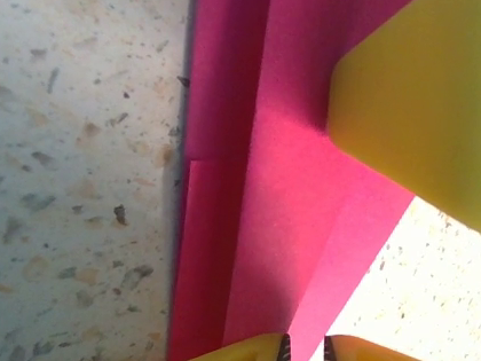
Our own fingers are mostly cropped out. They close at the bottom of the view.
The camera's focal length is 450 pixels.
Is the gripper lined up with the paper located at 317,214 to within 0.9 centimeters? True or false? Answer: False.
